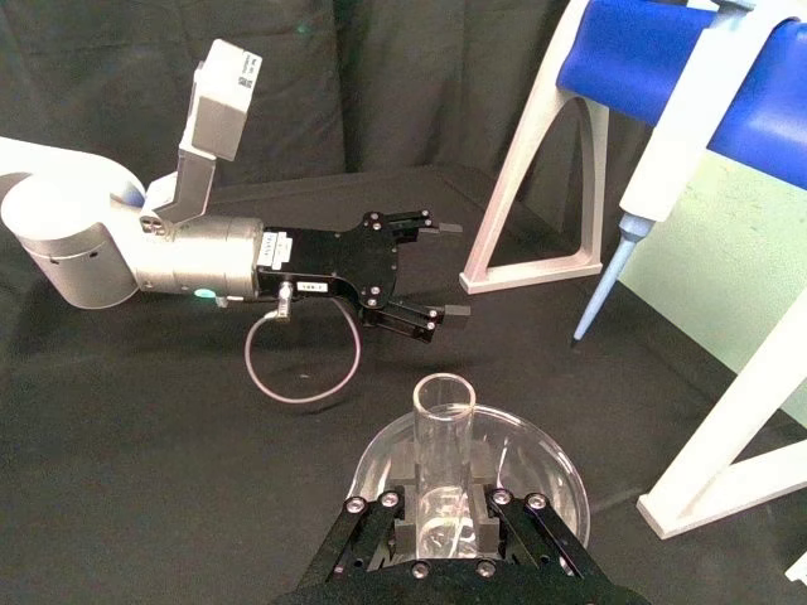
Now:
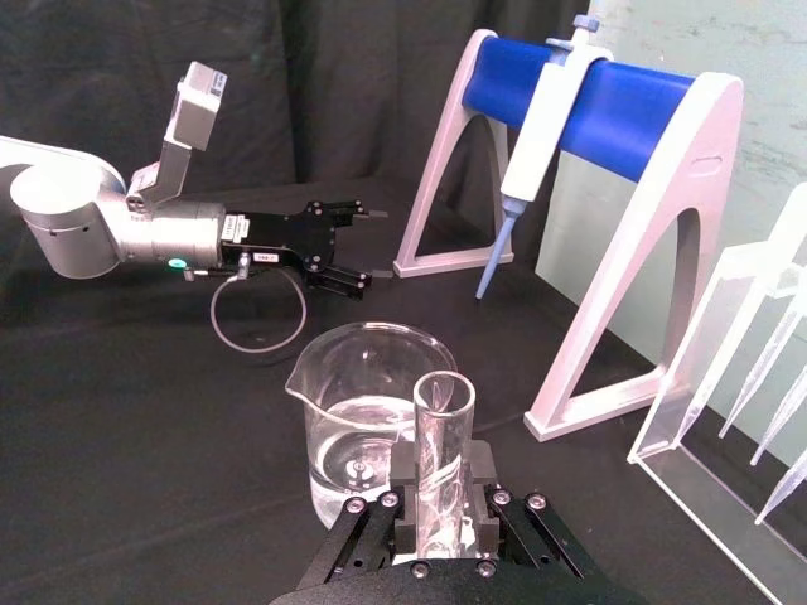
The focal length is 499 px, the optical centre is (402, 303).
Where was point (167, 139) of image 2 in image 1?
[183, 146]
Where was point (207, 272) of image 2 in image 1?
[242, 299]
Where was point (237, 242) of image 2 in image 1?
[277, 269]
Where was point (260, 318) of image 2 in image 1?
[304, 347]
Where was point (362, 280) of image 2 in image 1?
[432, 319]
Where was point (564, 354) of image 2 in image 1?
[707, 436]
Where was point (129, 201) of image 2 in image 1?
[143, 221]
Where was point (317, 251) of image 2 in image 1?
[375, 281]
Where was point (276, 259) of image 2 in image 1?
[325, 288]
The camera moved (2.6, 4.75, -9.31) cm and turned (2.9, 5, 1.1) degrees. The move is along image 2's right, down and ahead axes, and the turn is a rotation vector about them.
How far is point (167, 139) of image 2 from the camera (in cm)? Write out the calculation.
Same point in image 1: (183, 146)
Lens distortion: small
Corrected for the turn = (183, 146) rotated by (-2.9, -5, -1.1) degrees = (130, 172)
Disparity in x = 130 - 167 = -37 px
Pixels from centre = 130 - 402 = -272 px
Depth = (focal length * move right - pixels from centre * move ahead) / disparity = (499 * 2.6 - (-272) * (-9.31)) / (-37) = (1297.4 - 2532.32) / (-37) = -1234.92 / (-37) = 33.4 cm
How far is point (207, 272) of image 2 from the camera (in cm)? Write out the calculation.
Same point in image 1: (242, 299)
Lens distortion: small
Corrected for the turn = (242, 299) rotated by (-2.9, -5, -1.1) degrees = (192, 328)
Disparity in y = 328 - 272 = 56 px
Pixels from centre = 328 - 303 = 25 px
Depth = (focal length * move down - pixels from centre * move ahead) / disparity = (499 * 4.75 - 25 * (-9.31)) / 56 = (2370.25 - (-232.75)) / 56 = 2603 / 56 = 46.5 cm
